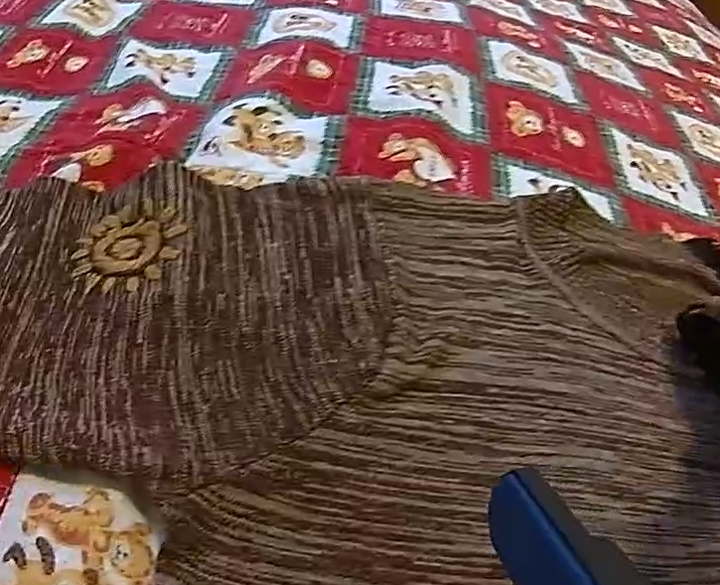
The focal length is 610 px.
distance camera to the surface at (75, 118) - 34.6 cm
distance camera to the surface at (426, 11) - 53.9 cm
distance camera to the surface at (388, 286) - 26.1 cm
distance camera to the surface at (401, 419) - 22.1 cm
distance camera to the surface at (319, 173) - 33.0 cm
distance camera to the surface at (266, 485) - 19.1 cm
